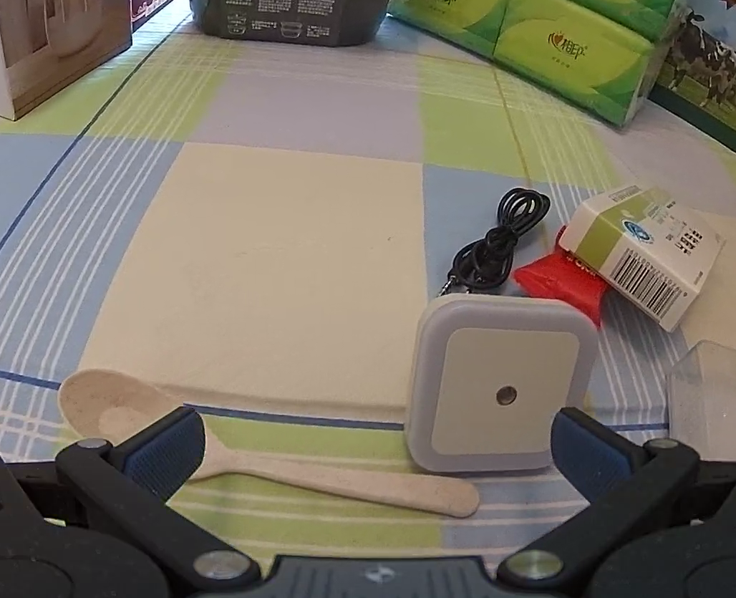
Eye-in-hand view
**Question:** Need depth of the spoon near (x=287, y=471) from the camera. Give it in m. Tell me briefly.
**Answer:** 0.179 m or so.

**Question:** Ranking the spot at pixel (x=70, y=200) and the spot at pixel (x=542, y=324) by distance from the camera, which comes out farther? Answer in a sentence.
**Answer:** That's the spot at pixel (x=70, y=200).

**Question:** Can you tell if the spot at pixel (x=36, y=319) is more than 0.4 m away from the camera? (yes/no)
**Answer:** no

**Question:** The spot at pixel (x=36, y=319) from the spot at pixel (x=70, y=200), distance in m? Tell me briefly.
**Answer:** Straight line: 0.080 m.

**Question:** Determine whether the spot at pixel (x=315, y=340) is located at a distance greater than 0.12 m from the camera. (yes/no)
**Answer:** yes

